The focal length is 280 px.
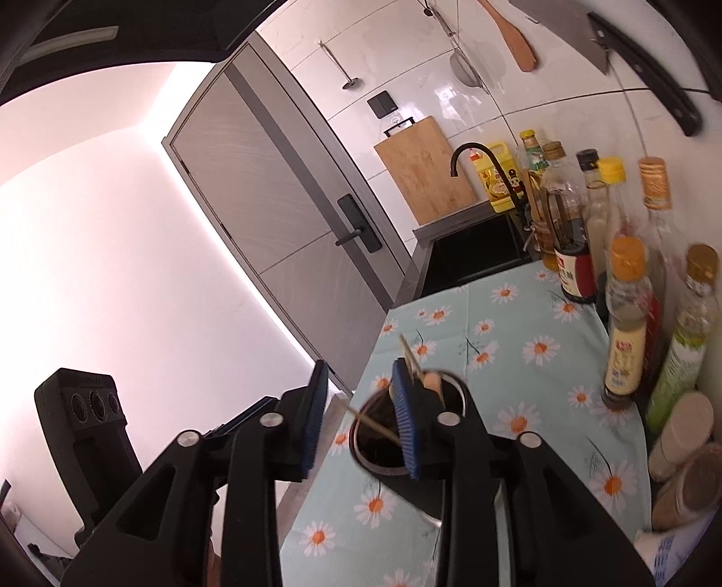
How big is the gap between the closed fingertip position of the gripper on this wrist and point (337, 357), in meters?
1.653

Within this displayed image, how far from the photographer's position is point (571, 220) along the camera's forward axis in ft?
1.006

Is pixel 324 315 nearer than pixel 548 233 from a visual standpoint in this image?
No

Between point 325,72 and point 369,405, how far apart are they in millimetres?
1144

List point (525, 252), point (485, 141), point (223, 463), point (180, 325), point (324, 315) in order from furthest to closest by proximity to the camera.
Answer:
point (324, 315) → point (180, 325) → point (485, 141) → point (525, 252) → point (223, 463)

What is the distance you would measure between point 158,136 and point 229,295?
117.0 cm

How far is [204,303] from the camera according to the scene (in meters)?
1.359

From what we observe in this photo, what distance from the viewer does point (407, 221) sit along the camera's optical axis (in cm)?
109.2

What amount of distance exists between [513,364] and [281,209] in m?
1.219

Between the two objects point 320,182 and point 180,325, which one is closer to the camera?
point 320,182

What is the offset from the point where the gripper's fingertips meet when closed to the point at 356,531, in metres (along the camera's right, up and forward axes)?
(-0.003, -0.263, 0.137)

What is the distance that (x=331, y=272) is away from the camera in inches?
54.66

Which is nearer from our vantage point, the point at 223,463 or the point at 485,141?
the point at 223,463

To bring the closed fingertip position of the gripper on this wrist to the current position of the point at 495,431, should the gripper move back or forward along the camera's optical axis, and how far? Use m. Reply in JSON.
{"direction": "forward", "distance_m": 0.165}

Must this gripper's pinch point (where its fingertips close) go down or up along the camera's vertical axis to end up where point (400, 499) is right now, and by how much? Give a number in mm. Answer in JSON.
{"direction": "down", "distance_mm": 218}

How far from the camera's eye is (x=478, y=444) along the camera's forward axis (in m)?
0.065

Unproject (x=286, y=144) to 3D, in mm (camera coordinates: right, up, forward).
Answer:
(-315, 686, 1063)

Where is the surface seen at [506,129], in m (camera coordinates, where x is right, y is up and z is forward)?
(0.526, 0.601, 0.738)

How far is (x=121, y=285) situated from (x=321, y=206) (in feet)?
3.526

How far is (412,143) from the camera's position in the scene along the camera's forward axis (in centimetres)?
87.7

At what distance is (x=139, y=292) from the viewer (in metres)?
1.066

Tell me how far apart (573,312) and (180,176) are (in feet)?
6.269

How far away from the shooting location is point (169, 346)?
1.148 metres

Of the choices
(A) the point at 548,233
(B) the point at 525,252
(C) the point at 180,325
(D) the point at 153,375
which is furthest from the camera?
(C) the point at 180,325

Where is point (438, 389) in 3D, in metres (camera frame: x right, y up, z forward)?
(0.068, -0.075, 0.220)

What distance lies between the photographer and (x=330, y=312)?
1.545m

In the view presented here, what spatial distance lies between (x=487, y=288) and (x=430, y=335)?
169 mm
